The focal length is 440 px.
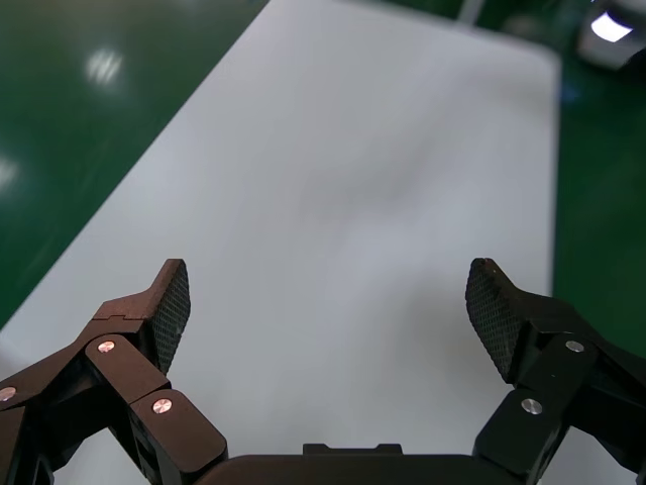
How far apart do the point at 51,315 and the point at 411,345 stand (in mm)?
393

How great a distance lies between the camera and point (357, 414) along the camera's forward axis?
1.491 feet

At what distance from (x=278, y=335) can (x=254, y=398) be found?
70mm

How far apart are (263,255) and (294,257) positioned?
3.6 cm

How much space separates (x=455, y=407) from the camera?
479 millimetres

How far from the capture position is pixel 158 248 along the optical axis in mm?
504

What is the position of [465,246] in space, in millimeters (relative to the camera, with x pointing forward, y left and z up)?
(590, -186, -5)

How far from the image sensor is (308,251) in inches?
21.11

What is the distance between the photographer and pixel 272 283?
507 mm

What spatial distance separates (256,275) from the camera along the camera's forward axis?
1.665ft

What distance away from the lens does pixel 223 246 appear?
517mm

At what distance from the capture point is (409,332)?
510 millimetres

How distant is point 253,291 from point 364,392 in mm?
163

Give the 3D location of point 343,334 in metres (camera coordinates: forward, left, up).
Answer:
(0.493, -0.022, -0.104)

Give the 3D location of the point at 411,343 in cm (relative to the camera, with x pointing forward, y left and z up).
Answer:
(50.5, -9.9, -11.4)

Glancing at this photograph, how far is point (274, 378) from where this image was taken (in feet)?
1.50

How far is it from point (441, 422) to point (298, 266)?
23.1cm

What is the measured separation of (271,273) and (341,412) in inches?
6.76
